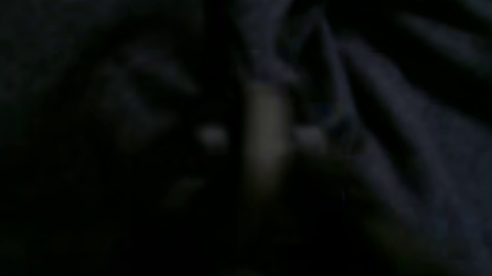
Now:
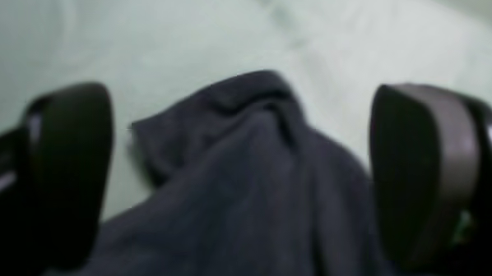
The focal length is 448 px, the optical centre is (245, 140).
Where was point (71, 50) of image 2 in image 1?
out of view
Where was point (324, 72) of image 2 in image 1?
out of view
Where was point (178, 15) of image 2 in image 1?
out of view
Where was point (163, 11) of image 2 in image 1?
out of view
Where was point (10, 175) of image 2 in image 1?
on the gripper
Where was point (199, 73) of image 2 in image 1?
out of view
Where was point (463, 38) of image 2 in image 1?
out of view
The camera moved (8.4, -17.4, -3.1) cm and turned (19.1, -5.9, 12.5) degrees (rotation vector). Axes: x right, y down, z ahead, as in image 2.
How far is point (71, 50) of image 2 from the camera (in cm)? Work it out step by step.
Match in image 1: out of view, so can't triangulate
Depth by eye ≈ 30.5 cm
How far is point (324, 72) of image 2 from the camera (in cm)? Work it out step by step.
Match in image 1: out of view, so can't triangulate
Depth by eye ≈ 30.7 cm
